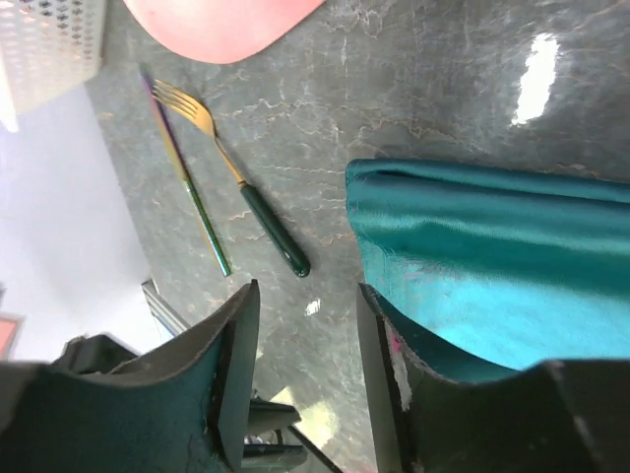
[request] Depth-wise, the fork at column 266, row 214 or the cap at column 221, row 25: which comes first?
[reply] the cap
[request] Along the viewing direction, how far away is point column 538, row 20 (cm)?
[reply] 12.7cm
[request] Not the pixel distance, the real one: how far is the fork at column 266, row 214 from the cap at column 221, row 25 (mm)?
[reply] 128mm
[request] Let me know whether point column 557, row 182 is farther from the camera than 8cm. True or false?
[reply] true
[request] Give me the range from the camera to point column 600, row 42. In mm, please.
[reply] 119mm
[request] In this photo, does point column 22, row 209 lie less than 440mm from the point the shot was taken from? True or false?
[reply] false
